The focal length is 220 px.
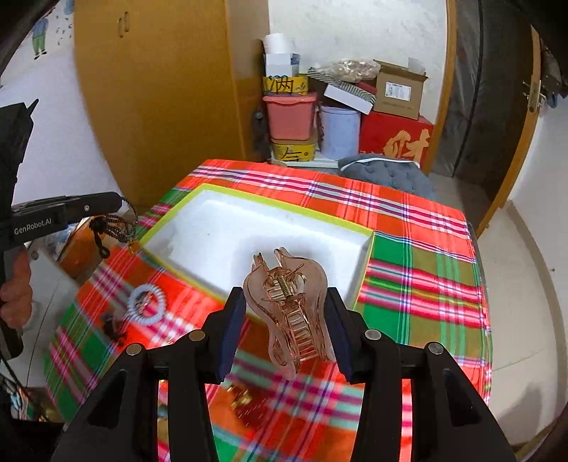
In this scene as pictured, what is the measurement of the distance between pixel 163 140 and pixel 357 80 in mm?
843

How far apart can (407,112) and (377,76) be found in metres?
0.235

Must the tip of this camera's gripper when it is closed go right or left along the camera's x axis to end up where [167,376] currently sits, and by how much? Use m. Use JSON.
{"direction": "left", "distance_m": 0.043}

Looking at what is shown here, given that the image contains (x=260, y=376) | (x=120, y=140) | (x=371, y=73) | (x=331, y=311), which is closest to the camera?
(x=331, y=311)

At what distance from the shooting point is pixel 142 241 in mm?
260

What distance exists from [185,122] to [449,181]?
1.794 meters

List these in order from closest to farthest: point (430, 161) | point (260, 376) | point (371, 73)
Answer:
point (260, 376), point (371, 73), point (430, 161)

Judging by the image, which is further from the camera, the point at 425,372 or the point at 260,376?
the point at 260,376

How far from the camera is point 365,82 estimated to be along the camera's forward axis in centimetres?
73.3

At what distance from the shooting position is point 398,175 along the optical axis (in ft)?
2.502

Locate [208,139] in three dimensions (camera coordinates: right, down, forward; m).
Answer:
(-0.273, -0.363, 0.713)

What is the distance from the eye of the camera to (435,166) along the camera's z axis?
4.374 ft

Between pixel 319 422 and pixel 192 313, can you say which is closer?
pixel 319 422

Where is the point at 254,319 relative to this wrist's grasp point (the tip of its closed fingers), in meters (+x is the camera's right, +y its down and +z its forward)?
(-0.031, 0.049, 0.088)

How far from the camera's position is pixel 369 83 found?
74.0cm

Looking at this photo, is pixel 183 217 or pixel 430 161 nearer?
pixel 183 217

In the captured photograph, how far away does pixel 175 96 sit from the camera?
57.6 centimetres

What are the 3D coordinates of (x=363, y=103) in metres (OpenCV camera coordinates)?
(0.341, -0.573, 0.750)

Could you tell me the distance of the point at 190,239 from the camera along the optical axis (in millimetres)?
298

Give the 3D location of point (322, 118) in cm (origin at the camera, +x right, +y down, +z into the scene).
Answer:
(18.1, -54.4, 86.9)

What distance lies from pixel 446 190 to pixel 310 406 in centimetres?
165.9

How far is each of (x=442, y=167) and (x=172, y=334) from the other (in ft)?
6.219

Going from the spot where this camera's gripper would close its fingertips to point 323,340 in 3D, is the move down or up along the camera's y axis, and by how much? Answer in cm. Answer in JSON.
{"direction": "down", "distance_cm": 2.1}

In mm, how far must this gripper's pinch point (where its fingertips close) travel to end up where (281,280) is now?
13

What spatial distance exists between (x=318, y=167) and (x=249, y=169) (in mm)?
632

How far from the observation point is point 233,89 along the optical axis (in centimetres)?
56.4

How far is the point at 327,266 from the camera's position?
10.25 inches
